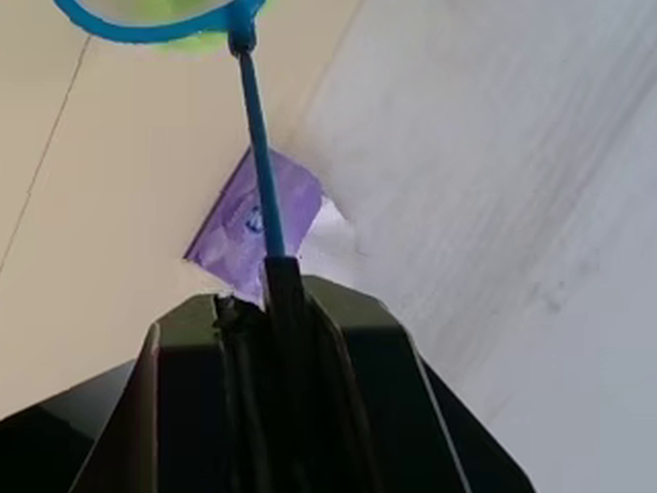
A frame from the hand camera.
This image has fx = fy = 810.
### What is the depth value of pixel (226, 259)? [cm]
71 centimeters

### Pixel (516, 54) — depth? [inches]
29 inches

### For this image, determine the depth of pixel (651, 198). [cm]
73 centimeters

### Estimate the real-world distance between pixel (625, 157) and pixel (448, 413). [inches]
28 inches

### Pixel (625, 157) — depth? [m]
0.73 meters

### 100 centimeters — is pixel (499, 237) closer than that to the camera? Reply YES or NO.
YES

